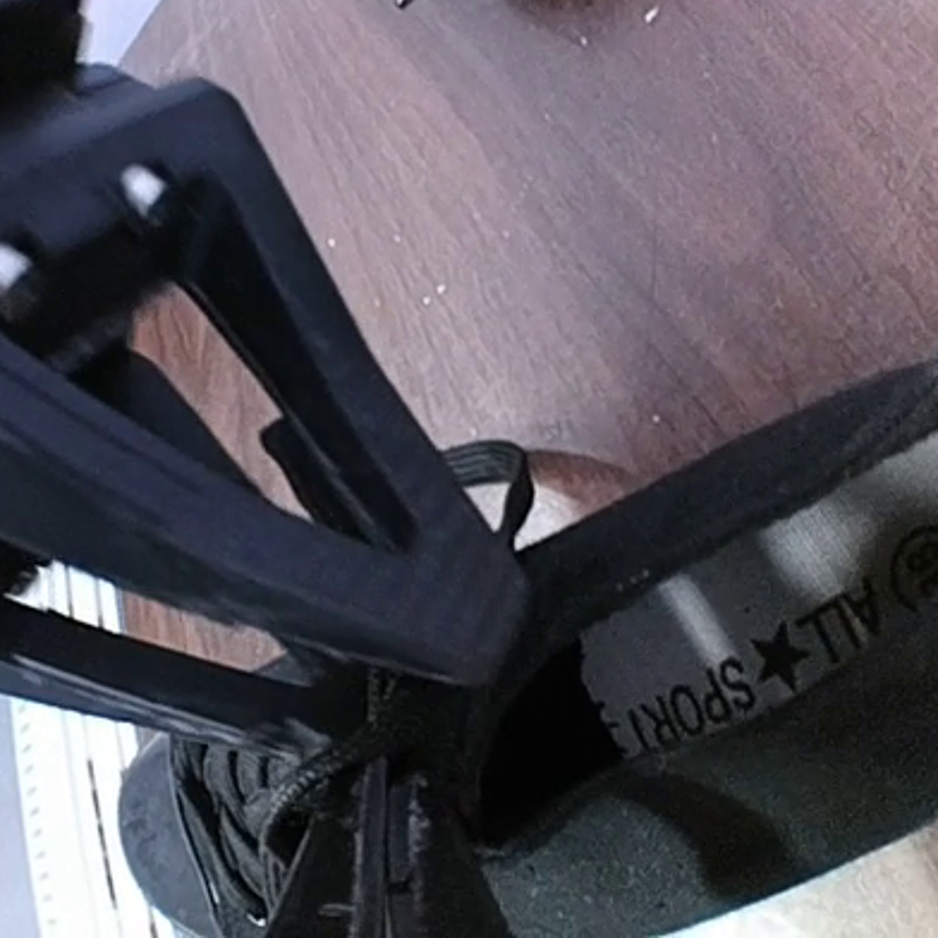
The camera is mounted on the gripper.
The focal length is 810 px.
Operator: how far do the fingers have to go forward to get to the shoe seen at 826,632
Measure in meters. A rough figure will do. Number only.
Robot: 0.02
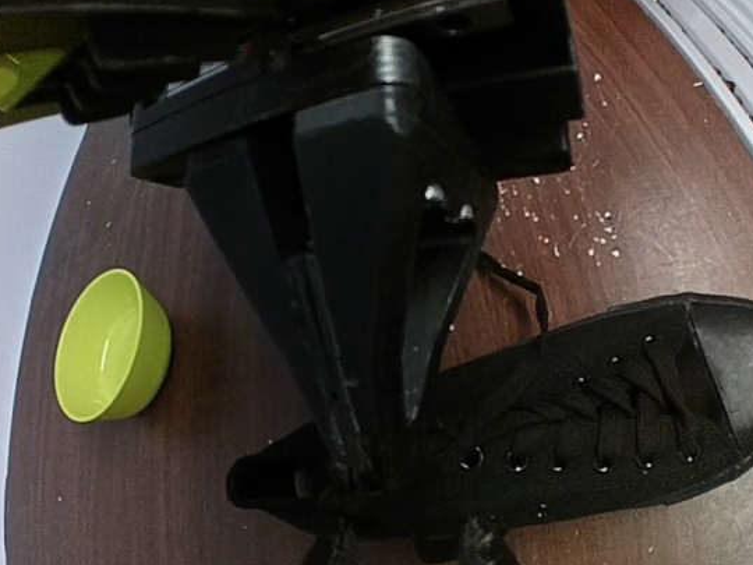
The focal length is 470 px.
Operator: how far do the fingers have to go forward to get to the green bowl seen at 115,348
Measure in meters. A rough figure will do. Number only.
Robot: 0.21
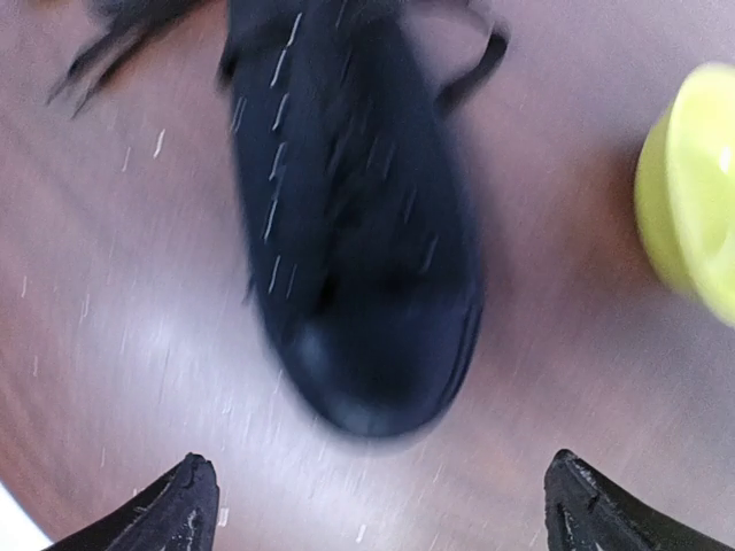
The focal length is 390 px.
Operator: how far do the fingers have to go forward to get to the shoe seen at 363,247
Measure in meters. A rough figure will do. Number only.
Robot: 0.08
